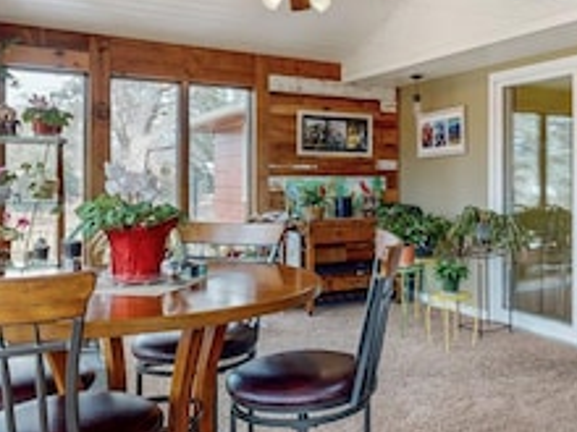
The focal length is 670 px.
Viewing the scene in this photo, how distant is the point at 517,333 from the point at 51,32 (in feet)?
14.6

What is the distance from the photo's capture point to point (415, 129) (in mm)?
6606

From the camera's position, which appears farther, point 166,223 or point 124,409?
point 166,223

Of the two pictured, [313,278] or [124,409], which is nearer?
[124,409]

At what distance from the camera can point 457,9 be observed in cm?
487

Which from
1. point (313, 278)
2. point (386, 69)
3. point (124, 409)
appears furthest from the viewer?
point (386, 69)

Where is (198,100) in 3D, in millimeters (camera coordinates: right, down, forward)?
(-735, -1069, 6396)

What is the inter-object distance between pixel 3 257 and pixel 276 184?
8.75 ft

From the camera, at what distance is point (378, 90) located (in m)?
6.89

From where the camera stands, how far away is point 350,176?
6836 millimetres

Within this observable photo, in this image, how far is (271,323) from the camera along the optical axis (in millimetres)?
5720

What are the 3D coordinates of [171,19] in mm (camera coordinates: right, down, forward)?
(-862, -1604, 5679)

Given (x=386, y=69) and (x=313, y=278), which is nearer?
(x=313, y=278)

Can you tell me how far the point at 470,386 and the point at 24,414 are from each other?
2.59m

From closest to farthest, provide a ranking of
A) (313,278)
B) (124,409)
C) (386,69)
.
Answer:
(124,409) < (313,278) < (386,69)

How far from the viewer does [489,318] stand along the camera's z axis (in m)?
5.55

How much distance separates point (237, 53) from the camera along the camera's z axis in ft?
21.2

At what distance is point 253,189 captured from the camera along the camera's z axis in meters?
6.48

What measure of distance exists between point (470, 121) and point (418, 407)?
119 inches

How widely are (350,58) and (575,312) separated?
133 inches

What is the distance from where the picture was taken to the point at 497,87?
5377 millimetres

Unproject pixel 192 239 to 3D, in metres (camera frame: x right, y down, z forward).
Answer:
(-0.38, 0.10, 3.22)

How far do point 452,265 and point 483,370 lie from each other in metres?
1.04
